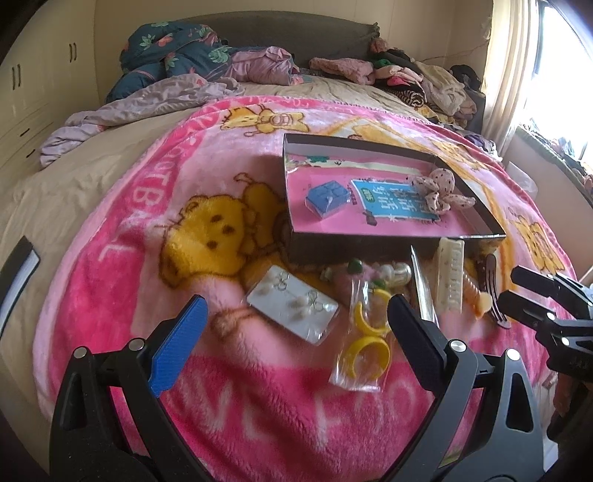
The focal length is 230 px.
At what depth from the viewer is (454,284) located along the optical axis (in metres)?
0.175

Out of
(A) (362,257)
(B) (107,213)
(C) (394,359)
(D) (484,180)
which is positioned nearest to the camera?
(C) (394,359)

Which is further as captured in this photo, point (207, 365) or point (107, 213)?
point (107, 213)

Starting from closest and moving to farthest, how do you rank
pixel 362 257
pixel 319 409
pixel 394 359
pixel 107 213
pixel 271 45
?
pixel 319 409 → pixel 394 359 → pixel 362 257 → pixel 107 213 → pixel 271 45

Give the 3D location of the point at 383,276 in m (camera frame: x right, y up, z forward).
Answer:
(0.073, -0.033, 0.179)

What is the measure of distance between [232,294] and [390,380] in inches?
5.74

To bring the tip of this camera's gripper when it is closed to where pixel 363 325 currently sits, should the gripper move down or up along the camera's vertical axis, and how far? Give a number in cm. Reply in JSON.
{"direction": "down", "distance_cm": 3.0}

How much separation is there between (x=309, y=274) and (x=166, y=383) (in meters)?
0.158

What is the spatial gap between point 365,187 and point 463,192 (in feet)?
0.620

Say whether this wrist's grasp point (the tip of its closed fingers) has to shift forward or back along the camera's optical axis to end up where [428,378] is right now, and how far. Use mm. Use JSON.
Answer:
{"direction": "back", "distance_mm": 70}

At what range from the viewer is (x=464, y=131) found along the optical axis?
4.122 ft

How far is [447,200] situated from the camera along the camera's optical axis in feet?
0.913

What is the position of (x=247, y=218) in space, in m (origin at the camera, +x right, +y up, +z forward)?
(-0.053, 0.020, 0.244)

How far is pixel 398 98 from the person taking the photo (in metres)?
1.335

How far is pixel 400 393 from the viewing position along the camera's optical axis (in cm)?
13.8

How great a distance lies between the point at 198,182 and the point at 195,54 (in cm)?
108.0

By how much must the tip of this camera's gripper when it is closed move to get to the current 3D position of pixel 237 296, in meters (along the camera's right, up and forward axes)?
(-0.046, -0.012, 0.042)

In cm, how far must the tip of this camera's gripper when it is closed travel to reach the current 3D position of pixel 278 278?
5.5

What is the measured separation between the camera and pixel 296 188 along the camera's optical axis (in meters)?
0.292

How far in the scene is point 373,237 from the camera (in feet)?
0.620

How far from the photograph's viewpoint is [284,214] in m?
0.256

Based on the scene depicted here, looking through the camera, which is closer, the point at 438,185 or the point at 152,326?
the point at 152,326

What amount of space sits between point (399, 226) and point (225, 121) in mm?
463

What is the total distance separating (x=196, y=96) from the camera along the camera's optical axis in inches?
25.38

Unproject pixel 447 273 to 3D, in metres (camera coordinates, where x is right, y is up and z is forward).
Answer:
(0.142, -0.035, 0.179)

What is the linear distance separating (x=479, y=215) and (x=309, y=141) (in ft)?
0.995

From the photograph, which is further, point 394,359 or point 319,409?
point 394,359
